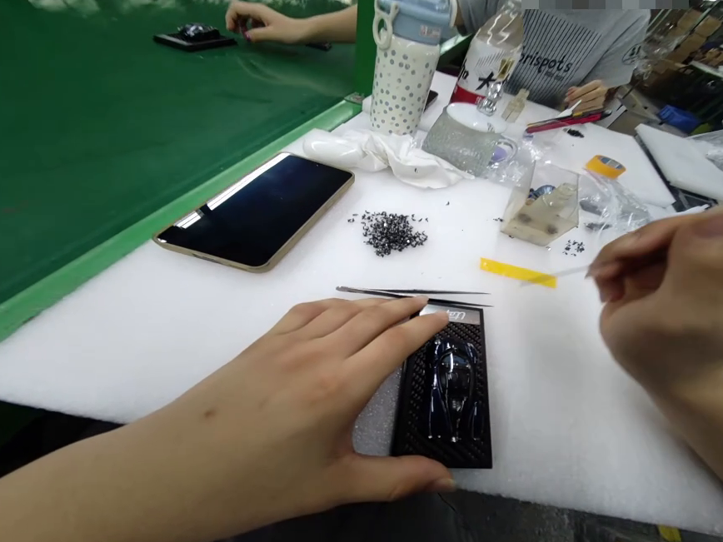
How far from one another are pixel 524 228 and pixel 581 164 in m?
0.325

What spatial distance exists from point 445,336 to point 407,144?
29.8 cm

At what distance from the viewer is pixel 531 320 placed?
0.625 ft

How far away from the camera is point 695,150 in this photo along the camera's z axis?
51.0 centimetres

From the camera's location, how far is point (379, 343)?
130 mm

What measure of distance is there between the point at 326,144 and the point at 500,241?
0.234m

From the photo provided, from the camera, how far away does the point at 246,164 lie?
11.98 inches

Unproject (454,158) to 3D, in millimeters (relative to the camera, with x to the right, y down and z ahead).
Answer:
(121, -191, 316)

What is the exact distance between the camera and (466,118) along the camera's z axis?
279 mm

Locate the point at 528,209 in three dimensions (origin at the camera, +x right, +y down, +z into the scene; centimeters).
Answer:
(16.8, -8.2, 23.1)

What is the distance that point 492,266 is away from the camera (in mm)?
229

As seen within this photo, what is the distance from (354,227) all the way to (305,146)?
144 mm

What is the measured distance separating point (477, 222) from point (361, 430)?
0.257m

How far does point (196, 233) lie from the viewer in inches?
50.03

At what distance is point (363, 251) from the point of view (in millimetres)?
228

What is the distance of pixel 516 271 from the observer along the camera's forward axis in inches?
8.91

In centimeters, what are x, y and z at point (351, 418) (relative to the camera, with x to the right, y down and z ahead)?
(-0.3, 8.6, 11.7)
